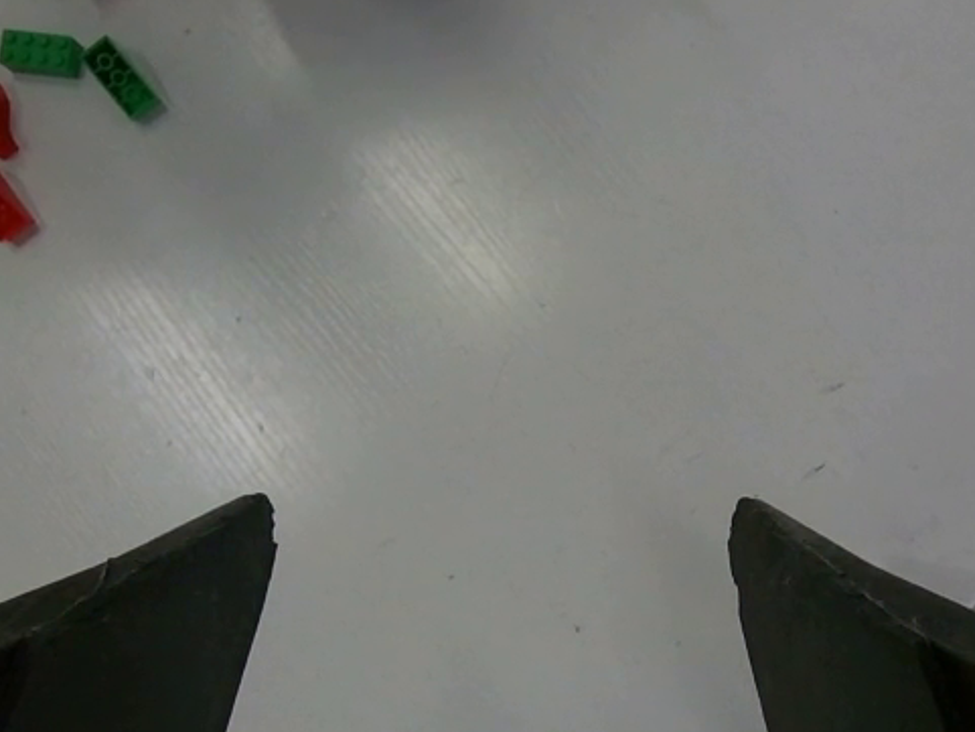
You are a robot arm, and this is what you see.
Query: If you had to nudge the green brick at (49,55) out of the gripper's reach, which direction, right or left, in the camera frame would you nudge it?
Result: left
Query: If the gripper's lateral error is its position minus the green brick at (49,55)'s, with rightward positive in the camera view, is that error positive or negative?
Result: positive
